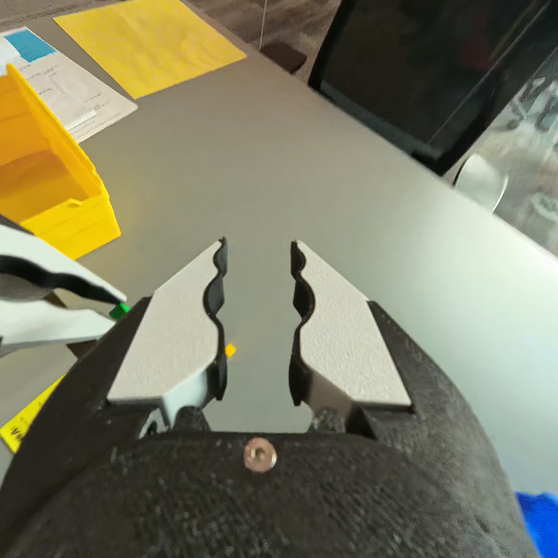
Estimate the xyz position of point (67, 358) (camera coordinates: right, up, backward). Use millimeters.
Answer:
(-225, -83, -278)

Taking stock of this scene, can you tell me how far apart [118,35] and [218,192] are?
0.418 metres

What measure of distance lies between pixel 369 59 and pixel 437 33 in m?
0.148

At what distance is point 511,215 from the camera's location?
168.1cm

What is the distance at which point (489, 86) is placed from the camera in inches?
24.76

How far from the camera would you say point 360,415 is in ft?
0.216

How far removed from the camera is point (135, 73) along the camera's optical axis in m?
0.460

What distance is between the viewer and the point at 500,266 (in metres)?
0.470

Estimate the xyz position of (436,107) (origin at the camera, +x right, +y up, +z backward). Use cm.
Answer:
(38.8, 43.2, -69.2)

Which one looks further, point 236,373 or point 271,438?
point 236,373

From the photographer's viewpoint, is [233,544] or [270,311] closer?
[233,544]

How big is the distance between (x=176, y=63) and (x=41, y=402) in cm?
58.8

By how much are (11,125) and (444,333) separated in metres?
0.634

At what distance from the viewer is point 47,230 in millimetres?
246

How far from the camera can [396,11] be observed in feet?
2.016

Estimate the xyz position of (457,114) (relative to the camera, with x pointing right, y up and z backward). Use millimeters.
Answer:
(433, 406, -683)

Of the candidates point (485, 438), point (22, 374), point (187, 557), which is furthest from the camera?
point (22, 374)

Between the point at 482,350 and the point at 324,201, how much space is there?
0.305 m

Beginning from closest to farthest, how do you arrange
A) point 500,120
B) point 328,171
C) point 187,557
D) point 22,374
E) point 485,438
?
1. point 187,557
2. point 485,438
3. point 22,374
4. point 328,171
5. point 500,120

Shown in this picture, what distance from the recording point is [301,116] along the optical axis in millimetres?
510

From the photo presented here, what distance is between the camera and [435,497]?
49 mm

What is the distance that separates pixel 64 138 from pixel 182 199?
0.148 meters

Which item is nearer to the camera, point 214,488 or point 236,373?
point 214,488
